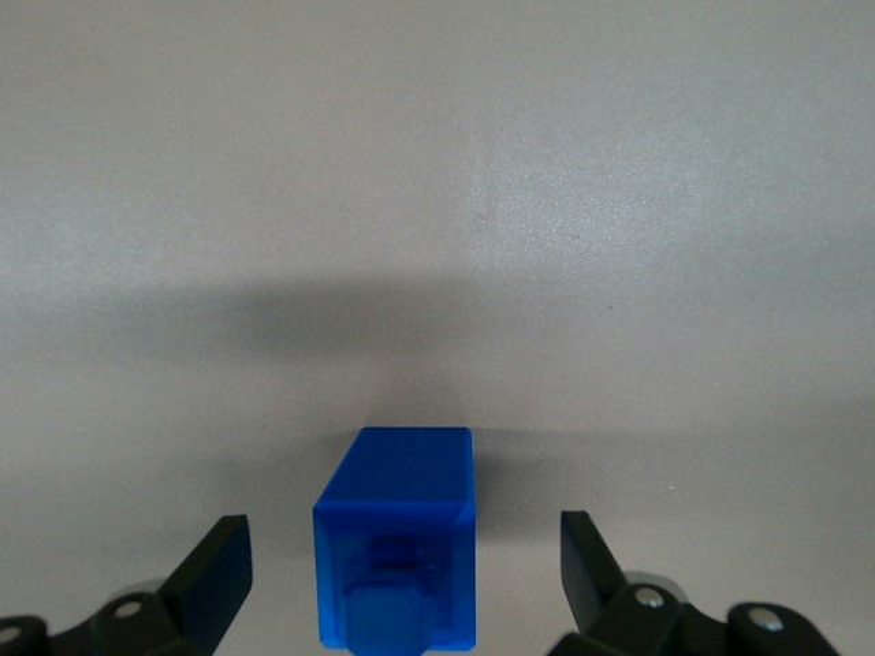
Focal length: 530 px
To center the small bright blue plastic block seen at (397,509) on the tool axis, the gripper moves 3 mm to the left and 3 mm up.
